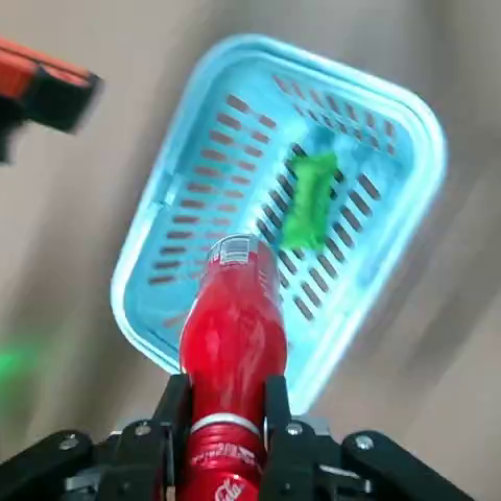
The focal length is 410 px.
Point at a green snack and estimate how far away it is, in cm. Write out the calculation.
Position in the image: (305, 224)
Edges: (302, 246), (316, 155)
Span in the image = √((316 − 302)² + (246 − 155)²) = 92 px
Real span ≈ 11.0 cm
Depth = focal length × real span / span in the image = 410 × 11.0 / 92 = 49.0 cm
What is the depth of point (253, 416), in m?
0.13
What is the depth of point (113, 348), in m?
0.67
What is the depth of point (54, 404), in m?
0.73
